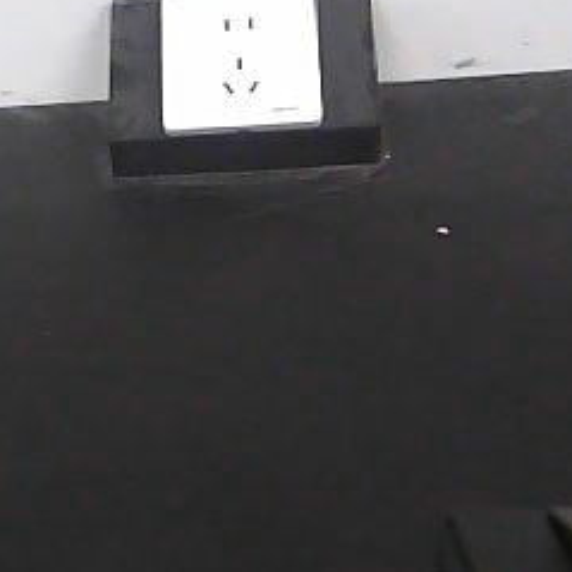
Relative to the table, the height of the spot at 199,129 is 1.0 in.
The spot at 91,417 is 0.0 in above the table.
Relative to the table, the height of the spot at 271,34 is 2.2 in.
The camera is 14.0 in above the table.
